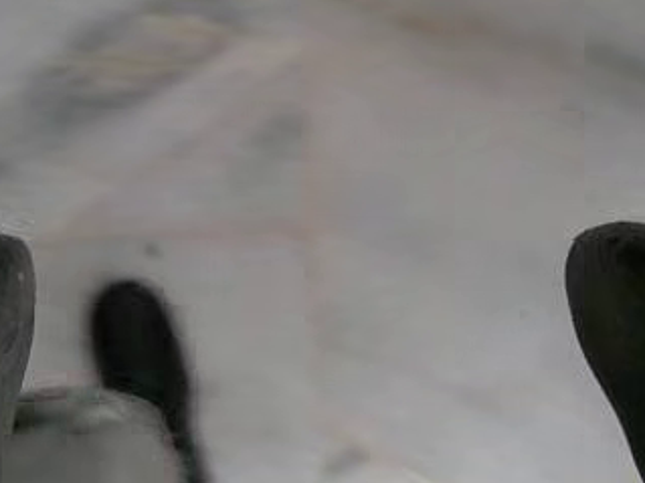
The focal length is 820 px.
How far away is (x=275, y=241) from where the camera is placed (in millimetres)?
628

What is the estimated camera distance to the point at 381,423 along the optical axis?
0.64 m

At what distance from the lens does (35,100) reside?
605 millimetres

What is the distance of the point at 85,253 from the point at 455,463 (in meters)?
0.32

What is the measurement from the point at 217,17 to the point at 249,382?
11.16 inches

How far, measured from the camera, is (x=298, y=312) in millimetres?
630

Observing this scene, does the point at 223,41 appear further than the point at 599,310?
Yes

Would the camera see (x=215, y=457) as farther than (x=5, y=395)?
Yes

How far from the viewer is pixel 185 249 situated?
62.0cm

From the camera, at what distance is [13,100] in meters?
0.60

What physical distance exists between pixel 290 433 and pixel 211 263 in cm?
14.2

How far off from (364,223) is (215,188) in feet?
0.39

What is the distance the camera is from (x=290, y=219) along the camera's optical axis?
2.065 ft

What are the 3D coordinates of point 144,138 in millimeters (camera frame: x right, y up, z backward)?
(-138, 80, -615)

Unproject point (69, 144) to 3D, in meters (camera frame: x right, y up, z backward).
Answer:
(-0.196, 0.075, -0.608)

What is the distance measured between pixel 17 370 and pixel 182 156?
1.766ft

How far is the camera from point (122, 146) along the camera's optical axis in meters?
0.61

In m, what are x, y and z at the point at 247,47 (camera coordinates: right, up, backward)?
(-0.059, 0.151, -0.625)

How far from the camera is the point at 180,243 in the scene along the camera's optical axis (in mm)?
620

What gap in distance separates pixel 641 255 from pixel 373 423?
56.2 centimetres
